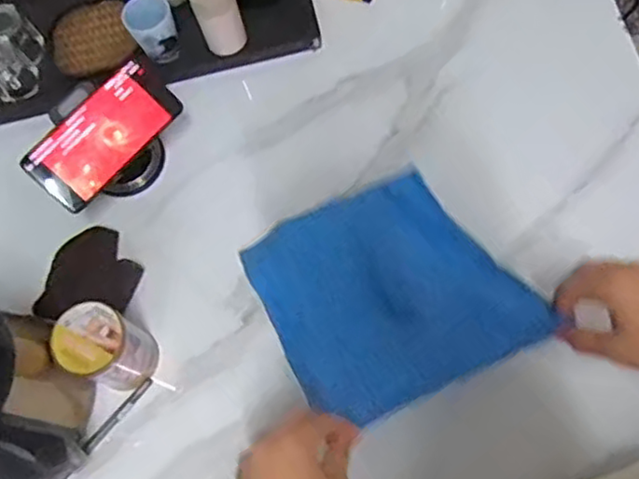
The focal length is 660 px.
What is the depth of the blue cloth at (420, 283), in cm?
60.4
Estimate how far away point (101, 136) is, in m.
0.690
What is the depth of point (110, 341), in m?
0.613
